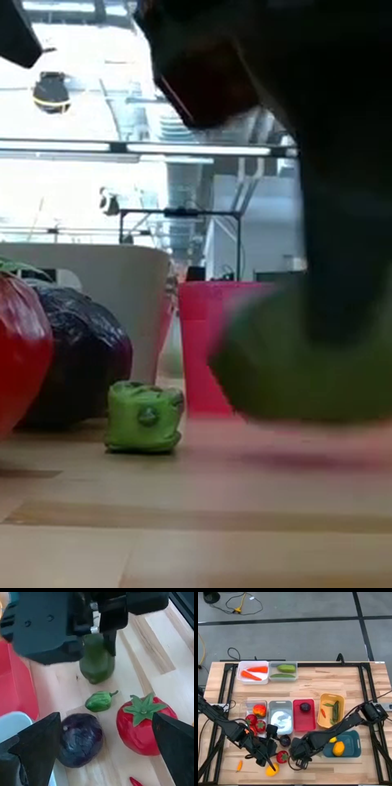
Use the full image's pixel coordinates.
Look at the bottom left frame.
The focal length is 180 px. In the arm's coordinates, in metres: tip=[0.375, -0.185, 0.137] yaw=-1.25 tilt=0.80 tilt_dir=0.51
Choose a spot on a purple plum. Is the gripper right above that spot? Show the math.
Purple plum: pixel (80, 738)
Spot straight below the gripper: (119, 748)
Offset right in the picture ~ -0.038 m
Offset up in the picture ~ 0.005 m
Picture right, in the arm's axes = (cos(yaw), sin(yaw)) = (cos(-1.25), sin(-1.25)) = (0.315, -0.949)
Picture up, in the arm's axes = (-sin(yaw), cos(yaw)) = (0.949, 0.315)
Move = offset right * picture right + offset up * picture up = -0.038 * (0.315, -0.949) + 0.005 * (0.949, 0.315) = (-0.007, 0.038) m
New position = tip + move = (0.375, -0.185) + (-0.007, 0.038) = (0.368, -0.147) m
Distance to move = sqrt((-0.007)**2 + 0.038**2) = 0.039 m
Lined up (within 0.02 m)? 0.039 >= 0.02, so no
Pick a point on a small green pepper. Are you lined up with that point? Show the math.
Small green pepper: pixel (100, 701)
Spot straight below the gripper: (119, 748)
Offset right in the picture ~ -0.021 m
Offset up in the picture ~ 0.061 m
Picture right, in the arm's axes = (cos(yaw), sin(yaw)) = (cos(-1.25), sin(-1.25)) = (0.315, -0.949)
Picture up, in the arm's axes = (-sin(yaw), cos(yaw)) = (0.949, 0.315)
Move = offset right * picture right + offset up * picture up = -0.021 * (0.315, -0.949) + 0.061 * (0.949, 0.315) = (0.051, 0.039) m
New position = tip + move = (0.375, -0.185) + (0.051, 0.039) = (0.426, -0.146) m
Distance to move = sqrt(0.051**2 + 0.039**2) = 0.064 m
Lined up (within 0.02 m)? 0.064 >= 0.02, so no
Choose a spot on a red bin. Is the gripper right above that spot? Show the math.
Red bin: pixel (14, 672)
Spot straight below the gripper: (119, 748)
Offset right in the picture ~ -0.129 m
Offset up in the picture ~ 0.093 m
Picture right, in the arm's axes = (cos(yaw), sin(yaw)) = (cos(-1.25), sin(-1.25)) = (0.315, -0.949)
Picture up, in the arm's axes = (-sin(yaw), cos(yaw)) = (0.949, 0.315)
Move = offset right * picture right + offset up * picture up = -0.129 * (0.315, -0.949) + 0.093 * (0.949, 0.315) = (0.048, 0.152) m
New position = tip + move = (0.375, -0.185) + (0.048, 0.152) = (0.423, -0.033) m
Distance to move = sqrt(0.048**2 + 0.152**2) = 0.159 m
Lined up (within 0.02 m)? 0.159 >= 0.02, so no
